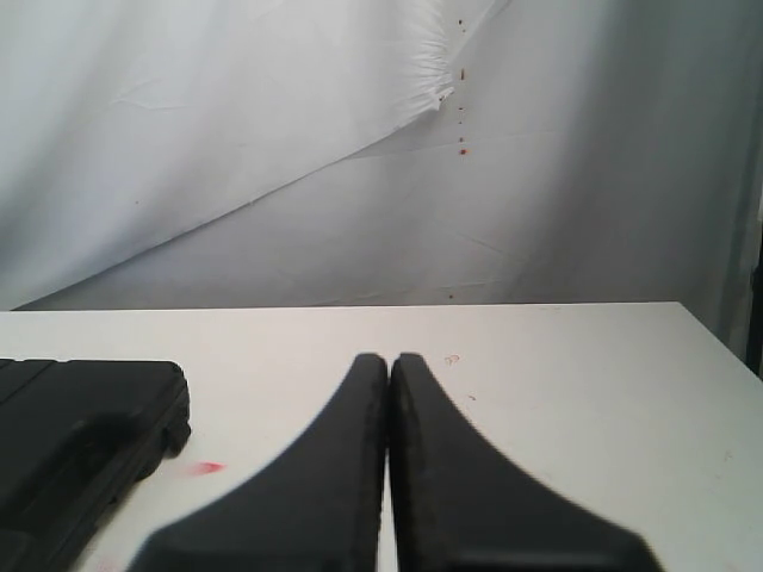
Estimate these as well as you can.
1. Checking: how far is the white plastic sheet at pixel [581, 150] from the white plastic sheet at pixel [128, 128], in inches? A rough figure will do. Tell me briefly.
Around 28 inches.
